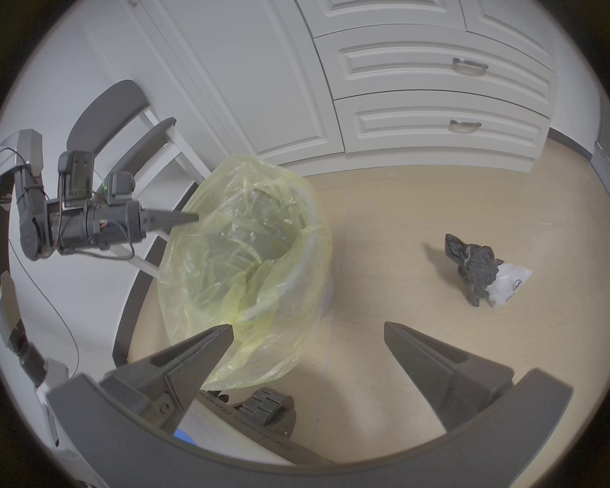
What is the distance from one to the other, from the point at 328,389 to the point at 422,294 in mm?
272

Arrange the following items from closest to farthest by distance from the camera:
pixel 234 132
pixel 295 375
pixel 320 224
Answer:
pixel 320 224, pixel 295 375, pixel 234 132

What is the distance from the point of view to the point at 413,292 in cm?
30.3

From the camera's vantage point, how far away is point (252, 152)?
58.2 cm

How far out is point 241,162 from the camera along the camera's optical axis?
0.237m

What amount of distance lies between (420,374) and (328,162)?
25.18 inches

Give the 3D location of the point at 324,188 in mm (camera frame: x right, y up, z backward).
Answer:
(69, 203, -575)

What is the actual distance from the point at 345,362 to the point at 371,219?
36.0cm

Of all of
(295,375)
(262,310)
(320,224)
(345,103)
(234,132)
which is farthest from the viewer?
(234,132)

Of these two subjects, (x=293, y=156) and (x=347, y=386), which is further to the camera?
(x=293, y=156)

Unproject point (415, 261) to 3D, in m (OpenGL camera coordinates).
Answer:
(0.255, -0.038, -0.334)

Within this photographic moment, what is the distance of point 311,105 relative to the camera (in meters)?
0.396

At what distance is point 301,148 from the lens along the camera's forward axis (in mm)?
536

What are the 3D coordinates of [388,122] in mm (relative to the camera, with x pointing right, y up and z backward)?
(247, 362, -383)

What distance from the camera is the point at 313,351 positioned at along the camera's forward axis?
0.311m

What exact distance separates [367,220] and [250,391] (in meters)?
0.525

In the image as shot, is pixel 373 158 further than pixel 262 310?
Yes

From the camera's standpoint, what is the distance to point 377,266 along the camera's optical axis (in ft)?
1.193

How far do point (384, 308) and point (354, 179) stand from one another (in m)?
0.436

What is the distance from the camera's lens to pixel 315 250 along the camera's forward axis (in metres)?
0.163

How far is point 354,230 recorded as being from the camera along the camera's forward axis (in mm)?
440

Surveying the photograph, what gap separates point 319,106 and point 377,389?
705mm

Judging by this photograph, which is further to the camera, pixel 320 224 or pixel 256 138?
pixel 256 138
